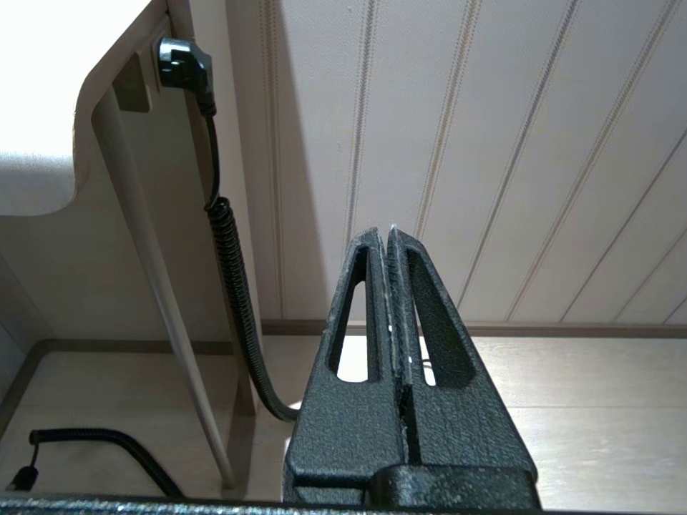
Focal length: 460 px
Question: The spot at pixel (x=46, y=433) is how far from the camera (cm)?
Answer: 86.7

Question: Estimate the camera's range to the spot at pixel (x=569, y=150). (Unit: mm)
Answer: 697

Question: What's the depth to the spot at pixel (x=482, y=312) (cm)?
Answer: 103.4

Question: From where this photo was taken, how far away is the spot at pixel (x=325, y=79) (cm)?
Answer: 60.0

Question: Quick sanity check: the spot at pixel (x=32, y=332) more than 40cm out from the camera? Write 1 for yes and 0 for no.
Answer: 1

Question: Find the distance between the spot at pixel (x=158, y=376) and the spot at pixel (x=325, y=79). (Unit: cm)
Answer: 72.4

